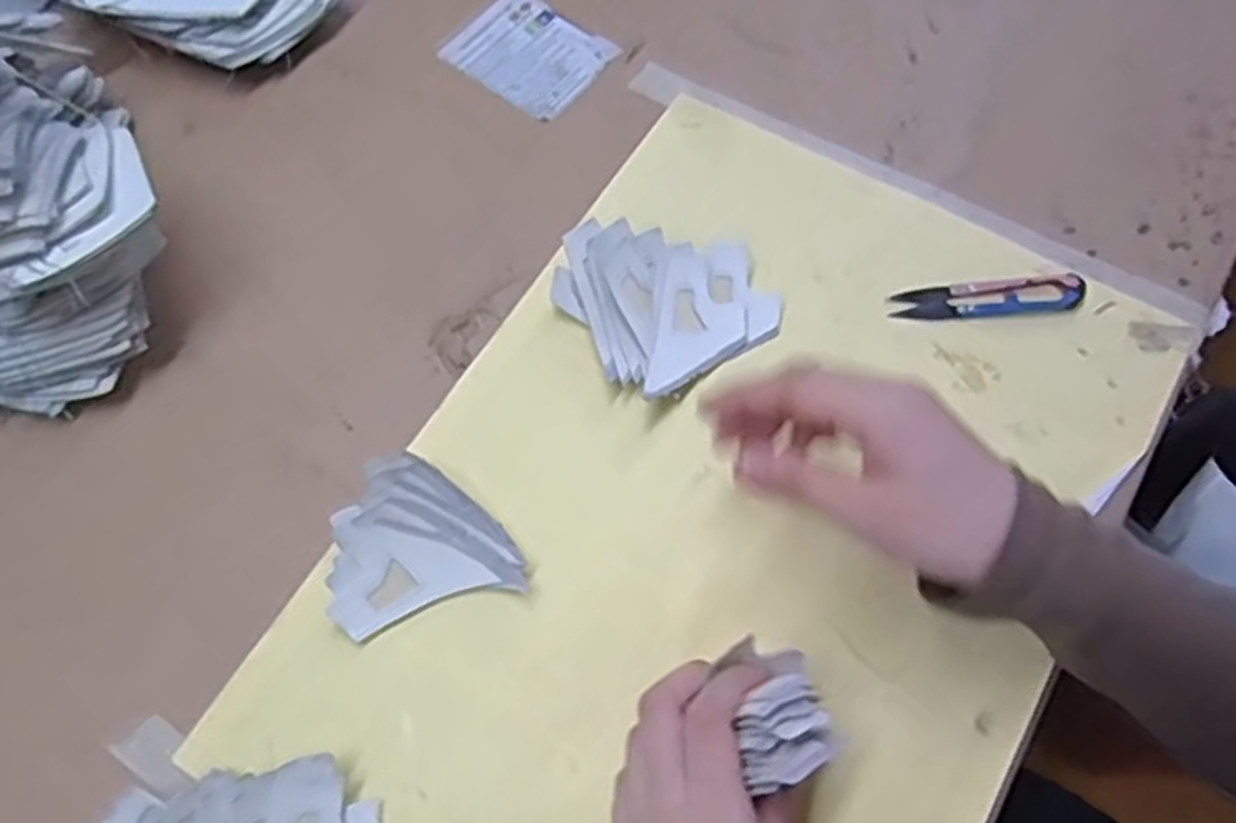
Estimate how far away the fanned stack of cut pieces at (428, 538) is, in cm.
45.7
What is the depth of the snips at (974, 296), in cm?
51.4
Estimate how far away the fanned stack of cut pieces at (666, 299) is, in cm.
50.0
